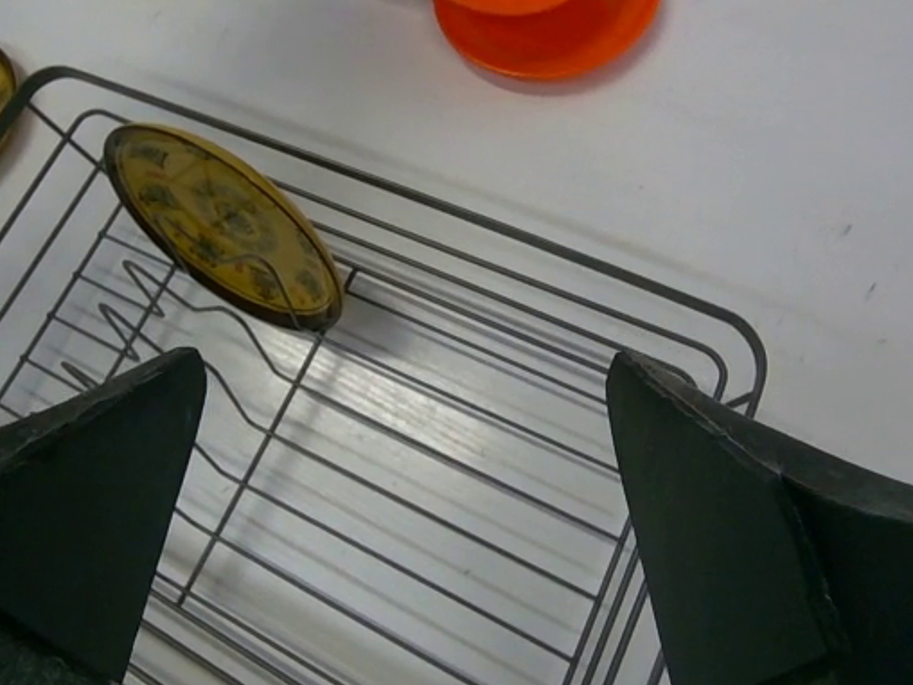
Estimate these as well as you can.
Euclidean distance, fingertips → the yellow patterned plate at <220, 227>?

10.1 in

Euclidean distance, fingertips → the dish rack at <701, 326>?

11.3 in

